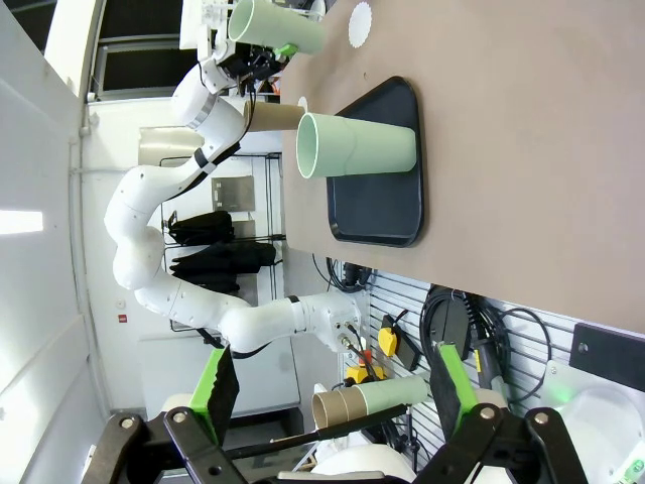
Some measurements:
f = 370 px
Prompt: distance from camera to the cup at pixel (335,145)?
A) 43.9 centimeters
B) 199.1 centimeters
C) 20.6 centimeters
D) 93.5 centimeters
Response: A

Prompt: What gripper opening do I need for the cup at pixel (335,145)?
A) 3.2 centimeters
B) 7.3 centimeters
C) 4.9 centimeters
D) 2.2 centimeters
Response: B

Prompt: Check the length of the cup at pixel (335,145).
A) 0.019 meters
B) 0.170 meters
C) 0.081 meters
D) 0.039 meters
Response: B

